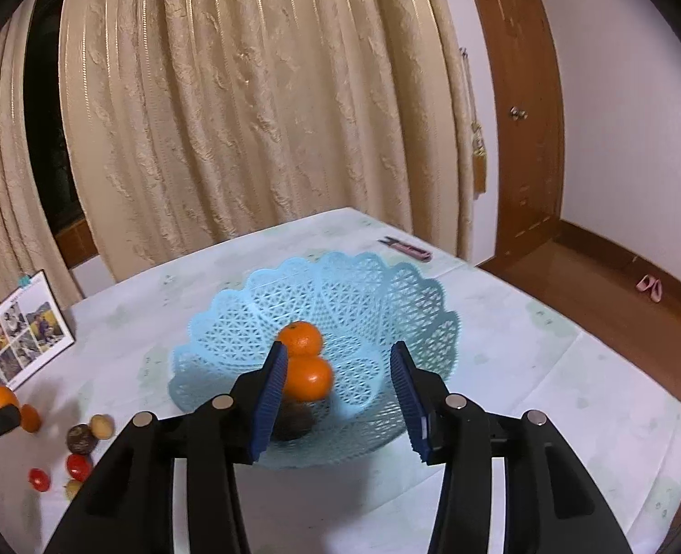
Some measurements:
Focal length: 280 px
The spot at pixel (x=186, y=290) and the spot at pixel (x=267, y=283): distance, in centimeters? 20.1
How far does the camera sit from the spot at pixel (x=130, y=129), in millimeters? 426
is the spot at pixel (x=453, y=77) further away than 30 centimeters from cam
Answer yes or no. yes
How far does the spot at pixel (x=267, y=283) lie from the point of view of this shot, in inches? 10.9
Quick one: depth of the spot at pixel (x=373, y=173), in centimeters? 79.5
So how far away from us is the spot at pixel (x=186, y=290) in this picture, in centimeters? 38.8
